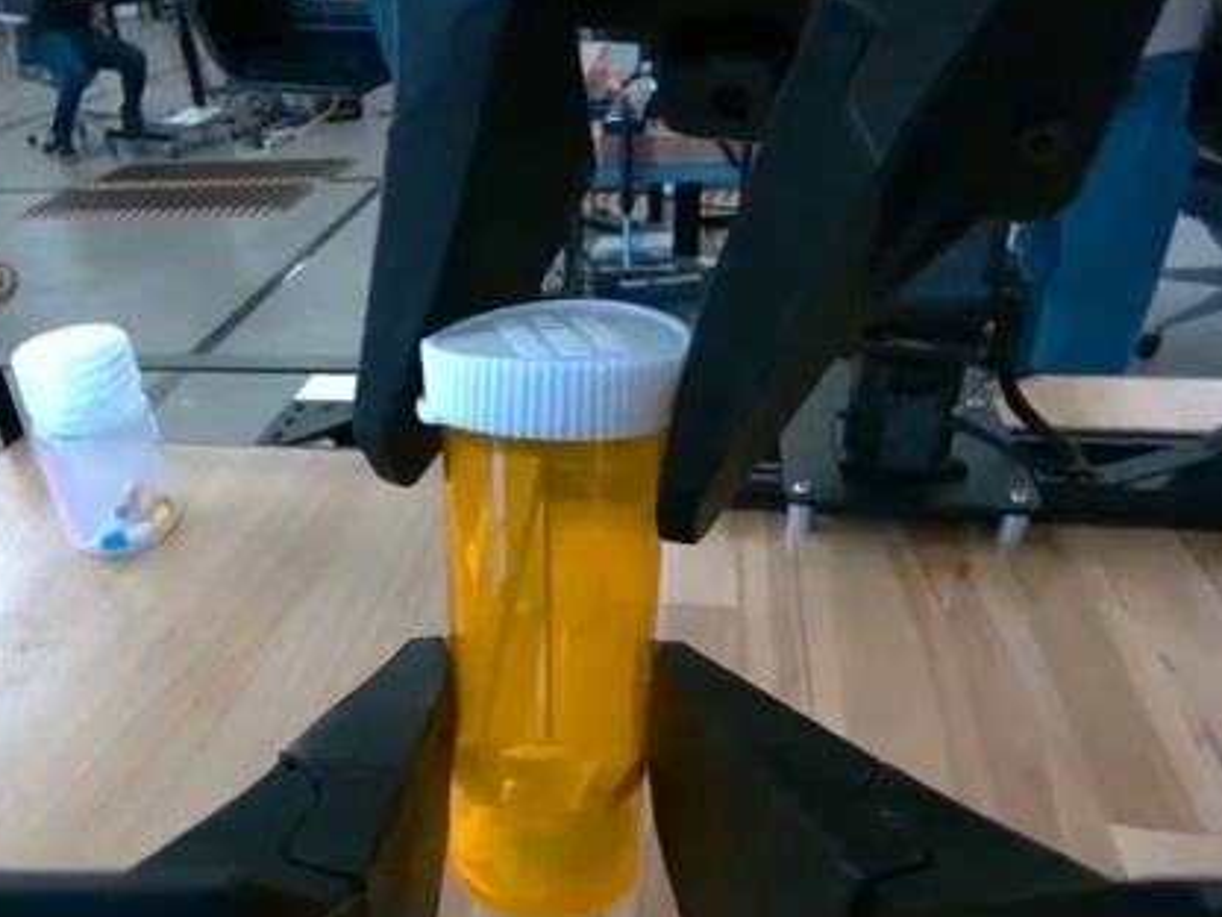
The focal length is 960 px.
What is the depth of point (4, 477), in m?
0.334
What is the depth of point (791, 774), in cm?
7.4
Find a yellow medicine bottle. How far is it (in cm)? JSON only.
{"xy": [550, 377], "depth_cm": 8.5}
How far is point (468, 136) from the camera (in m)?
0.104
